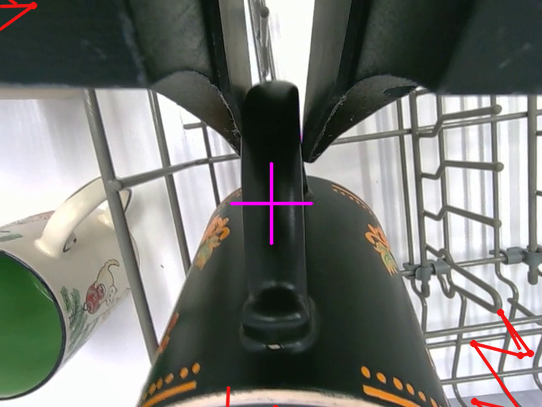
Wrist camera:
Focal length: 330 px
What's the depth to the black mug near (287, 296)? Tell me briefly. It's roughly 0.082 m from the lens.
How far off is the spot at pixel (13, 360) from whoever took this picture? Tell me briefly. About 0.220 m from the camera.
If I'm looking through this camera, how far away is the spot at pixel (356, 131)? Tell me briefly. It's 0.264 m away.
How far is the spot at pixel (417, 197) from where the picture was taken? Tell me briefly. It's 0.270 m away.
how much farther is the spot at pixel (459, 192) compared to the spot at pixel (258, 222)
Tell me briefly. That's about 0.181 m.
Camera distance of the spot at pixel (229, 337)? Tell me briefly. 0.083 m, roughly.
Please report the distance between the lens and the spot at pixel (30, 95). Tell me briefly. 0.243 m, roughly.
